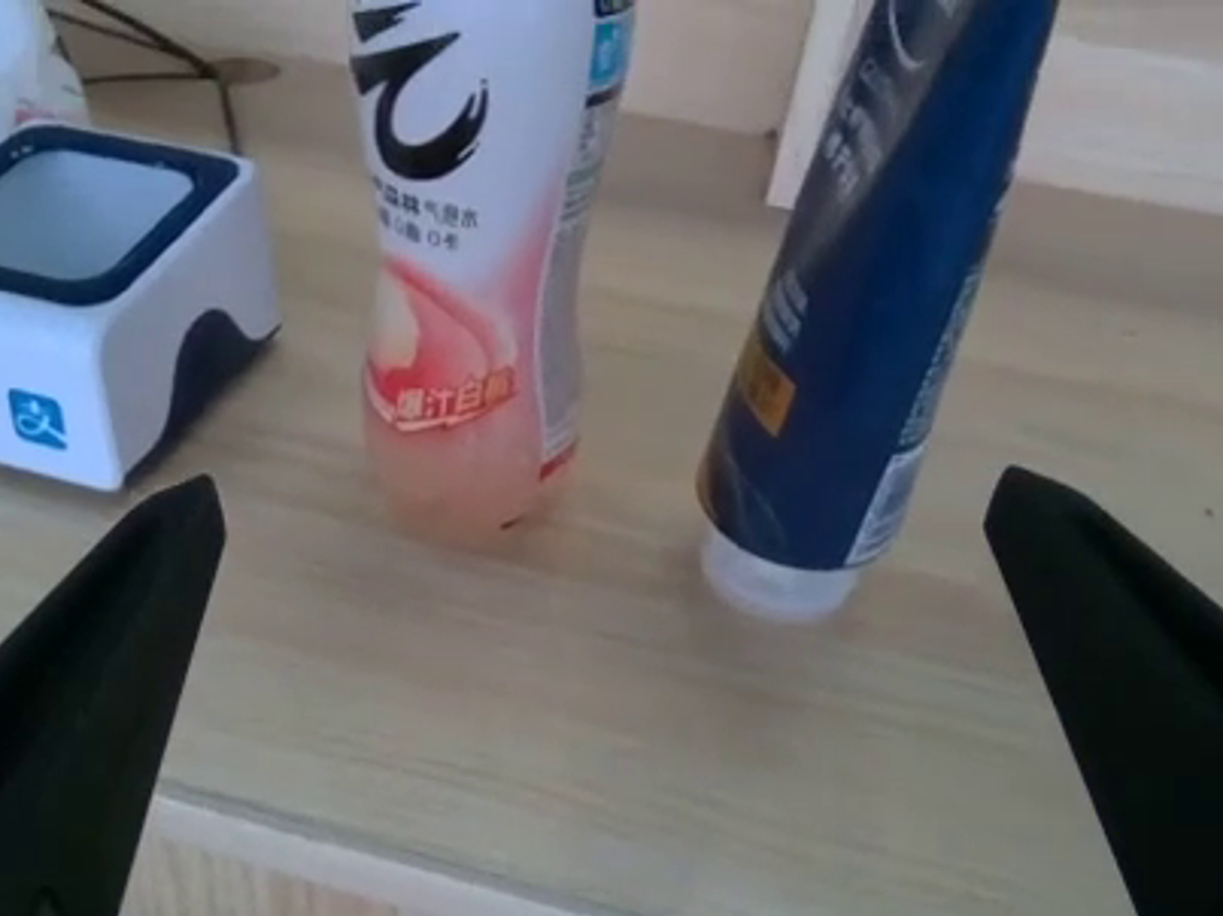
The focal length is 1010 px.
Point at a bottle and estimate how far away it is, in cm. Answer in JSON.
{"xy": [817, 450], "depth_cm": 25.6}
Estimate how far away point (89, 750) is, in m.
0.084
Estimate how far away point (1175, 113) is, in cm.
52.6
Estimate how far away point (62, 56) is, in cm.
50.3
